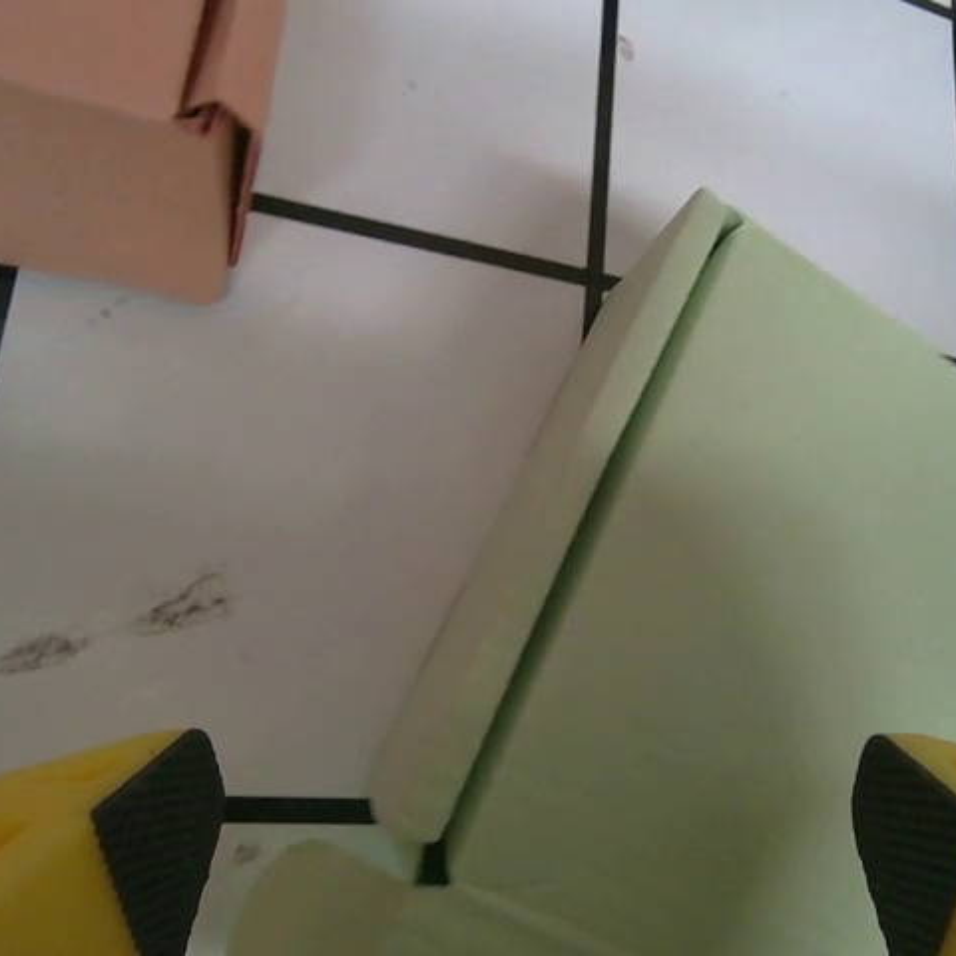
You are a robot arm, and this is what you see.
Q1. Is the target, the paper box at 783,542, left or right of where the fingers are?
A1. From what I can see, right.

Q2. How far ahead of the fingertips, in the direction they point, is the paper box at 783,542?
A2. About 0.029 m along the axis.

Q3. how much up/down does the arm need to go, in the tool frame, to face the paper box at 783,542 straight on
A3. It's 0.014 m up.

